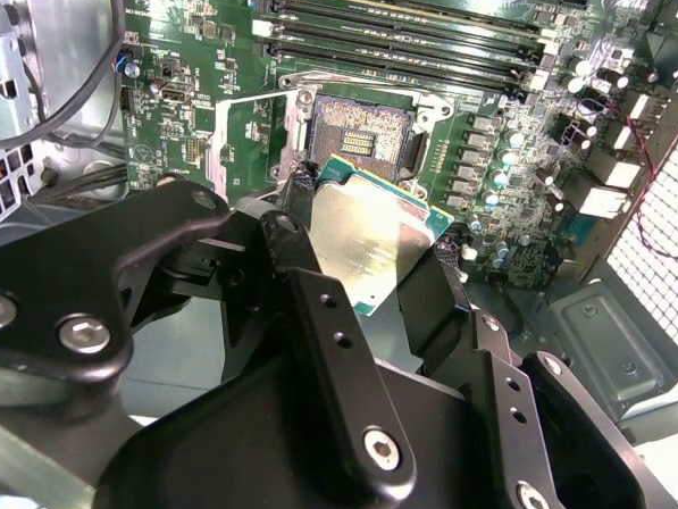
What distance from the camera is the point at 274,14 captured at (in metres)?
0.230

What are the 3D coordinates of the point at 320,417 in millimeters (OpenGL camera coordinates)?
(-3, -25, -68)

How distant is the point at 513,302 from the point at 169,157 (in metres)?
0.255

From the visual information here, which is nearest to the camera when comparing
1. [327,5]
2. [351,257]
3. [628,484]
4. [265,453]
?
[265,453]

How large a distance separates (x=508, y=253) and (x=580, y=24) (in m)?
0.148

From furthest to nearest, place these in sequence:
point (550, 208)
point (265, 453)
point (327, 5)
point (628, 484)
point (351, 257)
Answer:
point (550, 208)
point (327, 5)
point (351, 257)
point (628, 484)
point (265, 453)

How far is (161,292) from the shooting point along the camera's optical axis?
0.350 ft

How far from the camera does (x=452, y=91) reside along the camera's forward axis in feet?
0.846

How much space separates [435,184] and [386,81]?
2.92 inches

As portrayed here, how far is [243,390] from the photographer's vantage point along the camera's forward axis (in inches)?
2.80

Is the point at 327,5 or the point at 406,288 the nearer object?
the point at 406,288

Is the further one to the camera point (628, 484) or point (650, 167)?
point (650, 167)

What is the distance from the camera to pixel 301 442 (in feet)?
0.220

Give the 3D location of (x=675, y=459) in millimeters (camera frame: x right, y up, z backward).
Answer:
(156, -95, -207)

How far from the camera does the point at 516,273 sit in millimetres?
333

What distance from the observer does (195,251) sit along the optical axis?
0.104m

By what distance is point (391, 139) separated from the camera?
27.3 cm

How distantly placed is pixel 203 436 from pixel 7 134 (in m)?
0.194

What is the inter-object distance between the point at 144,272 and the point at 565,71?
256 millimetres

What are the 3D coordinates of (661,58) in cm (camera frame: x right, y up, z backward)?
(17.4, 10.6, -24.2)

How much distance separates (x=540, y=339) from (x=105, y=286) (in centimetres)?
27.8

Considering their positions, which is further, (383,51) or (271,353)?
(383,51)

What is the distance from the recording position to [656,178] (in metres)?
0.249
